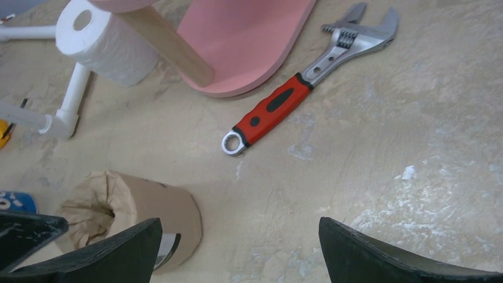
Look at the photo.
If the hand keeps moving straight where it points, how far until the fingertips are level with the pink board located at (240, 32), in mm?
290mm
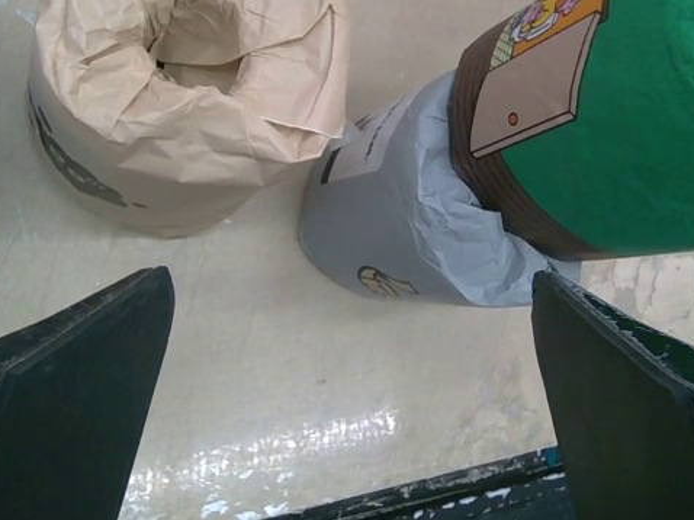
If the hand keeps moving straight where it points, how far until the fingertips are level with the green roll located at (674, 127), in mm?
47mm
